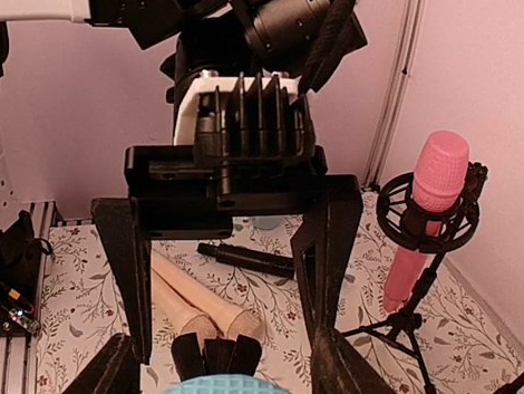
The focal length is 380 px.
**Is the pink microphone at (x=443, y=165) more than 20 inches from the gripper's fingertips in a straight line? (yes/no)**
No.

**Determine whether the gripper fingers lie to the left or right of the small tripod stand at (x=459, y=221) in image coordinates.**
left

